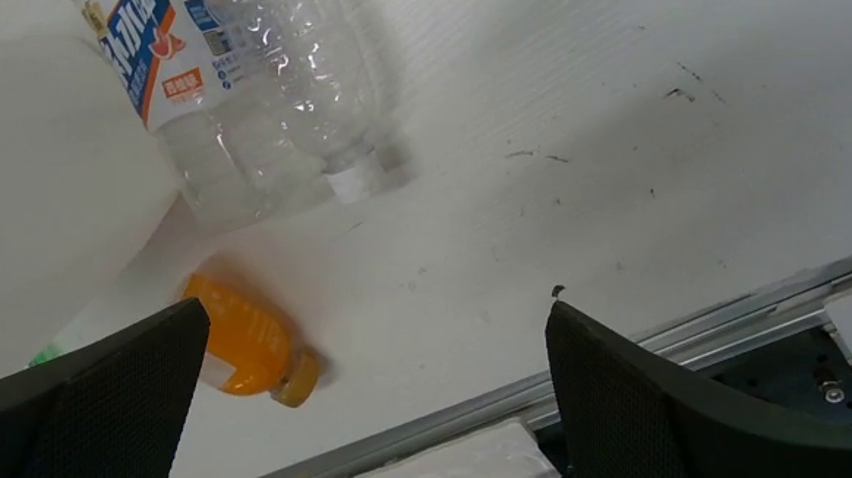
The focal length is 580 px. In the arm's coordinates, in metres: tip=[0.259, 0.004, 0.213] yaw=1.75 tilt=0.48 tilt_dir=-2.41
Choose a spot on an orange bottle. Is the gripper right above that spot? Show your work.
Orange bottle: at (253, 358)
Spot straight below the gripper: (483, 111)
Offset right in the picture ≈ -0.132 m
Offset up in the picture ≈ -0.164 m
Picture right, in the arm's axes = (cos(yaw), sin(yaw)) = (cos(1.75), sin(1.75)) = (-0.178, 0.984)
Picture up, in the arm's axes = (-sin(yaw), cos(yaw)) = (-0.984, -0.178)
Move = offset right * picture right + offset up * picture up = -0.132 * (-0.178, 0.984) + (-0.164) * (-0.984, -0.178) = (0.185, -0.101) m
New position = tip + move = (0.259, 0.004) + (0.185, -0.101) = (0.444, -0.097) m
Length of the move = sqrt(0.185^2 + (-0.101)^2) = 0.211 m
Lined up (within 0.02 m)? 0.211 >= 0.02, so no
